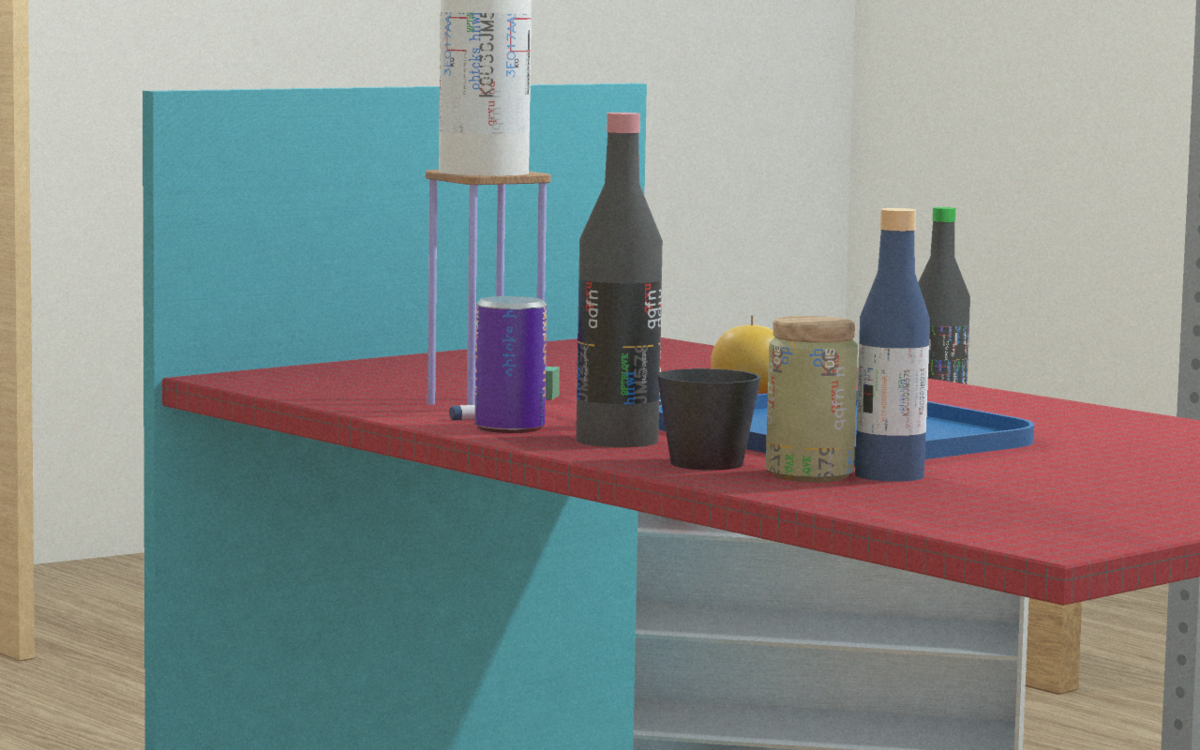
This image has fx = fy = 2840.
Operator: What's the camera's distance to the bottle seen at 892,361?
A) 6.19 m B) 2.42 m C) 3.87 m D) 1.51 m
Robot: B) 2.42 m
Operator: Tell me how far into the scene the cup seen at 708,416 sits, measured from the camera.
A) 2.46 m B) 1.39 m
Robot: A) 2.46 m
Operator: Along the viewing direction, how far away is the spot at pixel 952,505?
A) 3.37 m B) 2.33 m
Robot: B) 2.33 m
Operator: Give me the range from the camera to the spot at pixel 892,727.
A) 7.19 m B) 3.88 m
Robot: B) 3.88 m
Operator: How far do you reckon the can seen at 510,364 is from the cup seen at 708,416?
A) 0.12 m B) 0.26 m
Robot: B) 0.26 m
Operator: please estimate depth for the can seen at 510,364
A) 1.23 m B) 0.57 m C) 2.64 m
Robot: C) 2.64 m
